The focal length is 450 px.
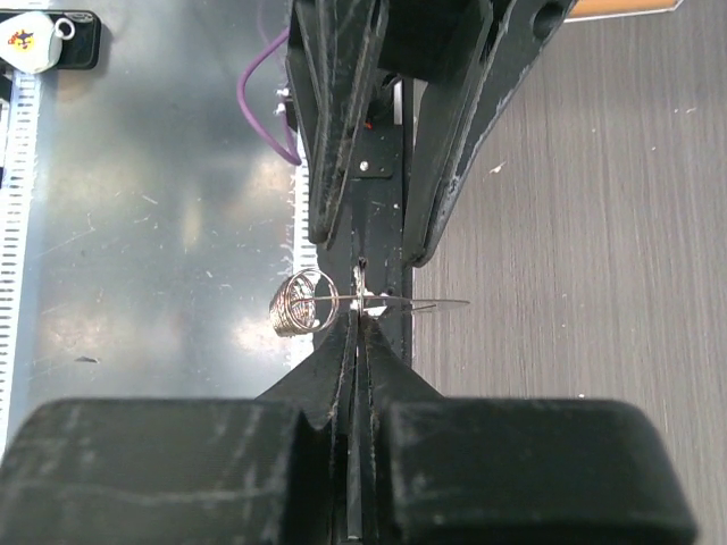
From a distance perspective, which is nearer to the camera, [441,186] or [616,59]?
[441,186]

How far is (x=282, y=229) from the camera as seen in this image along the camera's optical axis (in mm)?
529

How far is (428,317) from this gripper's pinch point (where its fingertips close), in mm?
374

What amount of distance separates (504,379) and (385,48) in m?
0.422

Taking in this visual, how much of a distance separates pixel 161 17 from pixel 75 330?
1.347 feet

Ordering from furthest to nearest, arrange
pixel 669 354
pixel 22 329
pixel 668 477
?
pixel 22 329
pixel 669 354
pixel 668 477

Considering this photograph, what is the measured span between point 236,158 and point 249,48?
0.146 meters

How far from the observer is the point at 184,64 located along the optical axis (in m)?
0.560

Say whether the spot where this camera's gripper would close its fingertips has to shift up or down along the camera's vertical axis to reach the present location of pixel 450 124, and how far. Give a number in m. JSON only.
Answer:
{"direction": "up", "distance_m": 0.064}

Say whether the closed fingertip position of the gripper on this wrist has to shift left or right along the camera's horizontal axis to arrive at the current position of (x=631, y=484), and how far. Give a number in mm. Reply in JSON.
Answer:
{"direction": "right", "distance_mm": 21}

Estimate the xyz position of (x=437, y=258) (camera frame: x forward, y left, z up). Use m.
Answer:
(0.521, -0.085, 0.016)

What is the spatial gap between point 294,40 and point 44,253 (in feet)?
1.729

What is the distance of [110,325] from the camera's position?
52.5 cm

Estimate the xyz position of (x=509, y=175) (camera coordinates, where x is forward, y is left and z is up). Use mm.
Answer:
(529, -172, 115)

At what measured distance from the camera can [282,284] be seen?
20.35 inches

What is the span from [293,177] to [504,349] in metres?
0.319

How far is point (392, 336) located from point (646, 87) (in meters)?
0.432

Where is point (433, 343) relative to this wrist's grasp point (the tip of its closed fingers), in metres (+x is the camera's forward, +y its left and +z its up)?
(0.360, -0.081, -0.064)

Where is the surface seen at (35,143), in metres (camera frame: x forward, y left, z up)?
(0.556, 0.416, 0.162)

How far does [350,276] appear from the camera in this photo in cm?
52.0

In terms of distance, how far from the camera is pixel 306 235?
20.77 inches

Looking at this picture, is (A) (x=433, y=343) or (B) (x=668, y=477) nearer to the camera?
(B) (x=668, y=477)

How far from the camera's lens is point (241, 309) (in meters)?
0.520

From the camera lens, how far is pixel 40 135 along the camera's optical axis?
557mm

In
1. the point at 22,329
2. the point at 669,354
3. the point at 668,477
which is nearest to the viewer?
the point at 668,477

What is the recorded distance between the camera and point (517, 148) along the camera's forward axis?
0.532 metres

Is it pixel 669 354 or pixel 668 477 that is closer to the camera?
pixel 668 477
